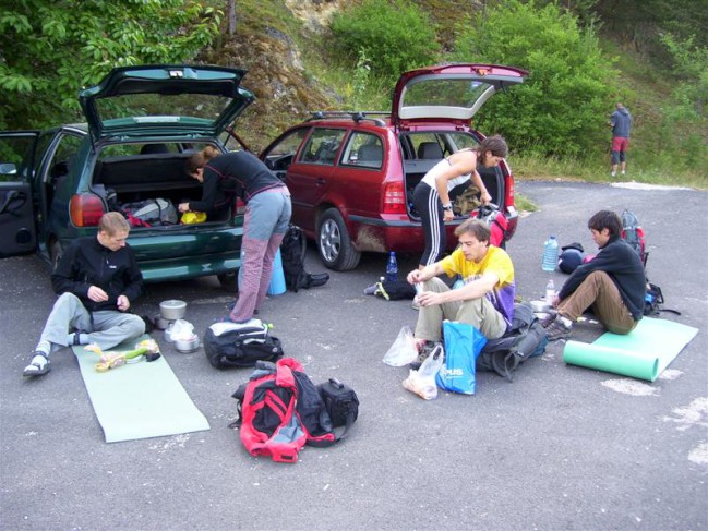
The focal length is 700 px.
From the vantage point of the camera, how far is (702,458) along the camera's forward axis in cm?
401

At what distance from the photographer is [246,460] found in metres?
3.87

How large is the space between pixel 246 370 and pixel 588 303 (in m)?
2.91

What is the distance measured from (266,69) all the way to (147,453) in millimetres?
13345

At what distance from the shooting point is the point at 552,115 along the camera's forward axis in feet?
62.5

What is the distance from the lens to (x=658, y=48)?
112 ft

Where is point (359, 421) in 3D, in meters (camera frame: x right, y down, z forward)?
(0.03, 0.98, 4.36)

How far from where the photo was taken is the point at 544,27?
62.7 feet

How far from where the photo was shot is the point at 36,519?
3.29 m

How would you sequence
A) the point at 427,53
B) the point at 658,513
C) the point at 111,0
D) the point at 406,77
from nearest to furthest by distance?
the point at 658,513, the point at 406,77, the point at 111,0, the point at 427,53

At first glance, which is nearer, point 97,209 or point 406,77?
point 97,209

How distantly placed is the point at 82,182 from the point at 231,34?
1162 centimetres

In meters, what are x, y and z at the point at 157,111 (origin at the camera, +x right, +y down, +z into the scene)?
(-3.86, -3.02, 13.66)

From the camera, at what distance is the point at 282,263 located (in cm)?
709

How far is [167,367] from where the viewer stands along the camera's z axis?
5.11 m

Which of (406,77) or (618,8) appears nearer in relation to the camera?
(406,77)

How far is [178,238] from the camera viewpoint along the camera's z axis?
6073 mm

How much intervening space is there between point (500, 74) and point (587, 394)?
12.2 ft

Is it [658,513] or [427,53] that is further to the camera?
[427,53]

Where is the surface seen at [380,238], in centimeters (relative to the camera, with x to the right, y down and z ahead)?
(27, -28, 705)

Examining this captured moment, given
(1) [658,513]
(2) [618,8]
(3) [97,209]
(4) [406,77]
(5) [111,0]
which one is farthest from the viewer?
(2) [618,8]

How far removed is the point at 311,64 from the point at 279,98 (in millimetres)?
3892

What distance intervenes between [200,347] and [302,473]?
6.74ft
